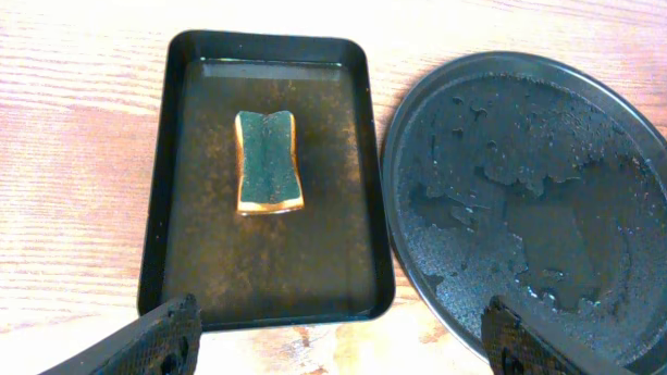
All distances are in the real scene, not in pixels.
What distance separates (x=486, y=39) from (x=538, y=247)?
0.266 metres

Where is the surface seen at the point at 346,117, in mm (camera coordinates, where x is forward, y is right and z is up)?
(364, 14, 72)

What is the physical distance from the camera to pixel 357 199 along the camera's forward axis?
1.091 ft

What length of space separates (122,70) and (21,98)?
88mm

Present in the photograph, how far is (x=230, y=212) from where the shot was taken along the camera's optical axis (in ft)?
1.022

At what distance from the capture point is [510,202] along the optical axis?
0.357 m

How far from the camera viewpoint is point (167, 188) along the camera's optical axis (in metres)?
0.301

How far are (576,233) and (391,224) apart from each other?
0.663 feet

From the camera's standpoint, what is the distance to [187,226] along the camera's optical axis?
0.302 m

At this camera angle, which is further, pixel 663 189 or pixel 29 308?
pixel 663 189

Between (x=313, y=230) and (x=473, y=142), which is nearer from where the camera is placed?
(x=313, y=230)

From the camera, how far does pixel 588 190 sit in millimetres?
377

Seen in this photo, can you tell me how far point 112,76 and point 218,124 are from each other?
116 millimetres

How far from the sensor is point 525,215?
1.161 feet

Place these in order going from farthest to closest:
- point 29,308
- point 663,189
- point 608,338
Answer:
point 663,189 → point 608,338 → point 29,308

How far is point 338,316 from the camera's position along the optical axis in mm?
291

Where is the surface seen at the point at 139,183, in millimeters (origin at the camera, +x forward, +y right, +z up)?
(314, -171, 4)

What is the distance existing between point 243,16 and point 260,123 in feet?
0.521

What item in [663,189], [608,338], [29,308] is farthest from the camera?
[663,189]

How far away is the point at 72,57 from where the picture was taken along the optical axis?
1.149 ft

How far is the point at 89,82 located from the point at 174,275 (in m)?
0.210

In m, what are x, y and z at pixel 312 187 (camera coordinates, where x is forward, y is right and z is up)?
(0.331, -0.019, 0.000)
